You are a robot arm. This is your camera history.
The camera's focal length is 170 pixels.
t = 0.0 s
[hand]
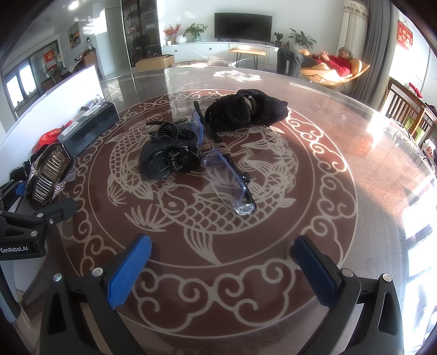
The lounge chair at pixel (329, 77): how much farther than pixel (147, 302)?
The lounge chair at pixel (329, 77) is 105.9 cm farther back.
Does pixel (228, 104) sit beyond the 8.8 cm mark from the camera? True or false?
true
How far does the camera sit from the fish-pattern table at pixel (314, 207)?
About 12.9 cm.
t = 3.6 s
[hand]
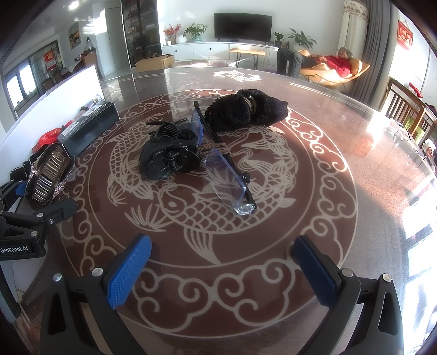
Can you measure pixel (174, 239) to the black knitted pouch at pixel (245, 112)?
That's roughly 13.5 cm.
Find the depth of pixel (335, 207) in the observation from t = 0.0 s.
Approximately 12.9 cm.
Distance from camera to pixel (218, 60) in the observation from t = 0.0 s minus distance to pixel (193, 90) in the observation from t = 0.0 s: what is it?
It's 183.0 cm deeper.
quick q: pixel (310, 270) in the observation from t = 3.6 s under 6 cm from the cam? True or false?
false
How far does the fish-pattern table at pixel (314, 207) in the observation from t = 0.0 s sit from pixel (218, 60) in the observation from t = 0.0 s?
roughly 281.7 cm
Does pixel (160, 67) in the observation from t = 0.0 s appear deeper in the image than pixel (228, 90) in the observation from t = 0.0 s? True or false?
true
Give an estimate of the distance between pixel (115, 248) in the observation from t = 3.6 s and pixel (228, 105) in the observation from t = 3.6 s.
My estimate is 16.7 cm.
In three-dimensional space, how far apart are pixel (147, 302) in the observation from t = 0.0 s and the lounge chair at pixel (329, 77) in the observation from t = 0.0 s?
Approximately 194.5 cm.
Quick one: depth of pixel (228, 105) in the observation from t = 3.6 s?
Close to 15.6 cm.
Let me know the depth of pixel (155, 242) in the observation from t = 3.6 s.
About 11.3 cm.
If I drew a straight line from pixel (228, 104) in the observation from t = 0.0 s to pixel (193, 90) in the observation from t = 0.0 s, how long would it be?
~15.7 cm
